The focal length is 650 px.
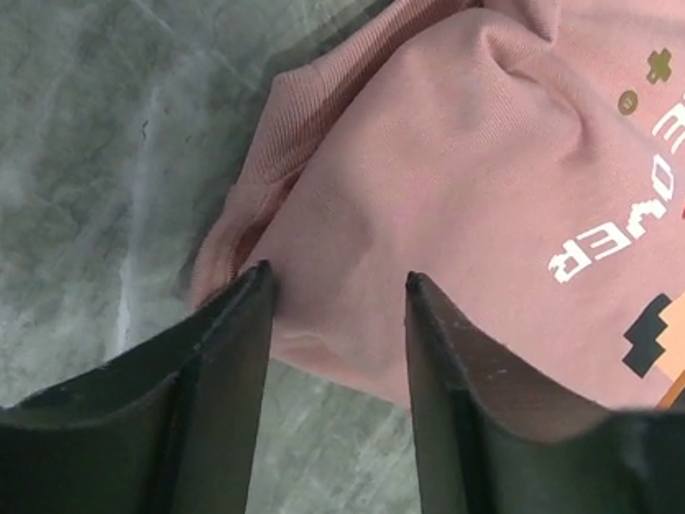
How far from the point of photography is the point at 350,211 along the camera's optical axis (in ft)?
0.501

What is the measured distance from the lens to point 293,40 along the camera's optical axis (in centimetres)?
15.2

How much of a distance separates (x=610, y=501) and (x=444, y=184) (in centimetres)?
13.1

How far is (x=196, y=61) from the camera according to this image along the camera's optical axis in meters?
0.142

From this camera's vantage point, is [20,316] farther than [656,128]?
No

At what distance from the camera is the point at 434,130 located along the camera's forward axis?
0.152 metres

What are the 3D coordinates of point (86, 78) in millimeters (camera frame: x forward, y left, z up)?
(132, 53, 37)

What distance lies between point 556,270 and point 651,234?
0.032 meters

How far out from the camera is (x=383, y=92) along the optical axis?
14.8cm

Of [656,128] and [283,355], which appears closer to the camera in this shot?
[283,355]

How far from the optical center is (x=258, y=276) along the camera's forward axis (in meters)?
0.135

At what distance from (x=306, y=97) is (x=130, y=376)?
85mm

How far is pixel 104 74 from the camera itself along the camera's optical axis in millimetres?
133

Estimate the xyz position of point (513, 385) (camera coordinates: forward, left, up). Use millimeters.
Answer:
(83, -22, -16)

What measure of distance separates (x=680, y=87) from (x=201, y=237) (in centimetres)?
14.9

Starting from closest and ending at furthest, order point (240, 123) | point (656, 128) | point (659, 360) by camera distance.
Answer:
1. point (240, 123)
2. point (656, 128)
3. point (659, 360)

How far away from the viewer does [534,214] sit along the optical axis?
0.183 metres

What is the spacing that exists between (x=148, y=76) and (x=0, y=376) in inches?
3.04

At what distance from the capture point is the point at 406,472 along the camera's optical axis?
26.1 centimetres

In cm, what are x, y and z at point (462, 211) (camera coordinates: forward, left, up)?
(16.9, -3.2, 1.2)

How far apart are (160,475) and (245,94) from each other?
103mm

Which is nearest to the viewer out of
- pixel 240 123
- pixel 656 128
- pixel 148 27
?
pixel 148 27

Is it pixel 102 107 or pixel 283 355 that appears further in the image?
pixel 283 355
